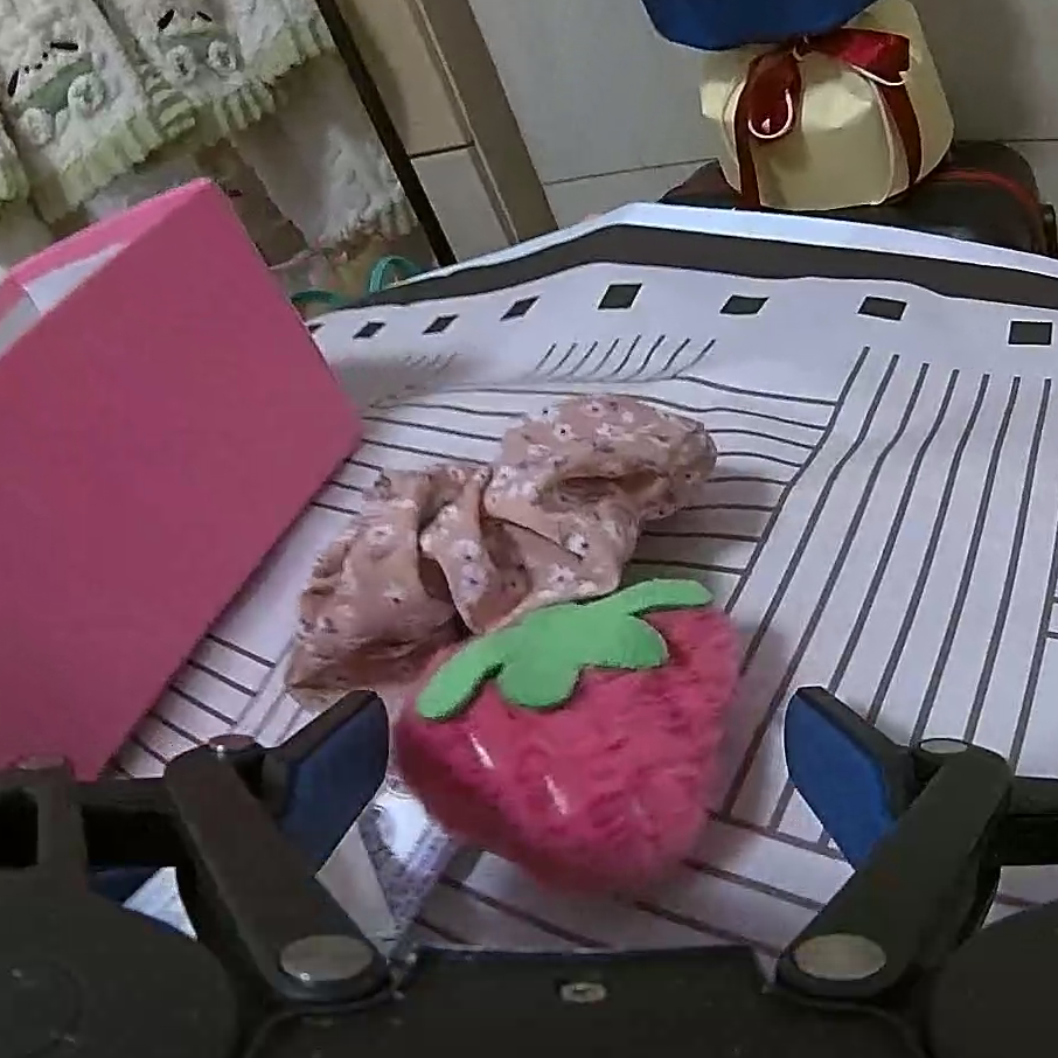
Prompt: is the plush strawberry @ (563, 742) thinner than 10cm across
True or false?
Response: true

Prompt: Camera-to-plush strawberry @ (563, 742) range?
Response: 13.7cm

